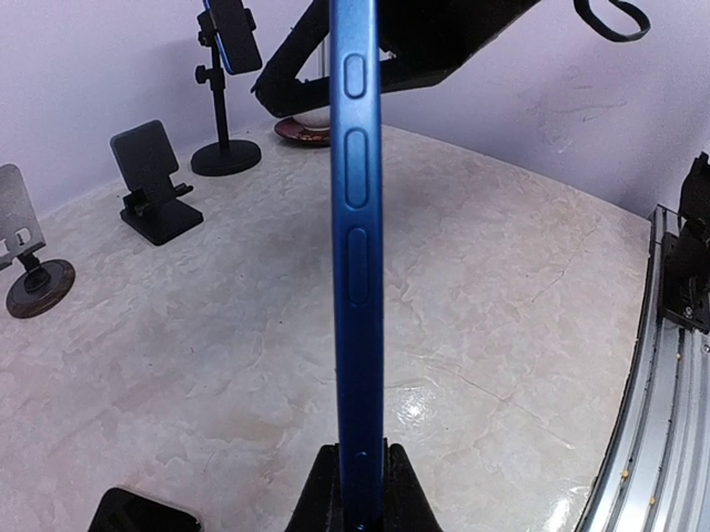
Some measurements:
dist the black folding stand @ [150, 183] to the blue phone @ [355, 222] ... 417 mm.
camera-to-blue phone @ [355, 222] distance ... 58 mm.
the spot at pixel [301, 40] z-depth ... 122 mm.
the black folding stand @ [150, 183] depth (from camera) ... 393 mm.
the spot at pixel [639, 198] distance from lens ... 542 mm.
spatial distance the spot at pixel [470, 333] to the spot at pixel [322, 249] ... 172 mm.
